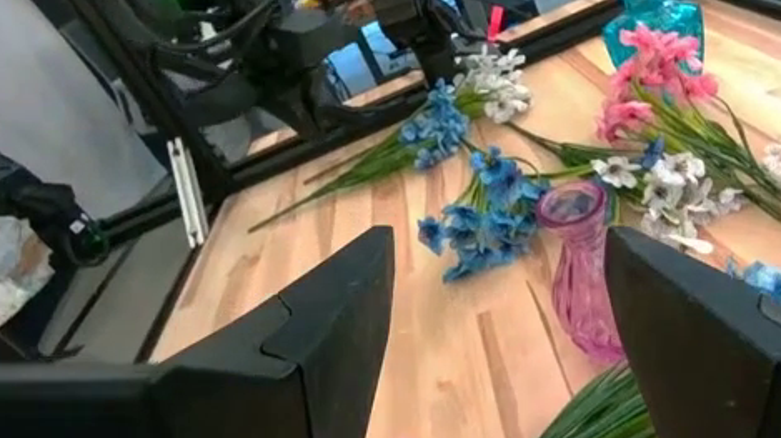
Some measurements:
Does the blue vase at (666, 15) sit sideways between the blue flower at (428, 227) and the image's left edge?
no
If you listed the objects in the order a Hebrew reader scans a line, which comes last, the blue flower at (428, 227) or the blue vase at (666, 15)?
the blue flower
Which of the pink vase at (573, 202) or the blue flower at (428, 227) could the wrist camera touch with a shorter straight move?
the pink vase
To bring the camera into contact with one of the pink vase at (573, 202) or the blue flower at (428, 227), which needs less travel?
the pink vase
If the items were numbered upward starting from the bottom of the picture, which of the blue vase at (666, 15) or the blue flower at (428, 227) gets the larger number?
the blue vase
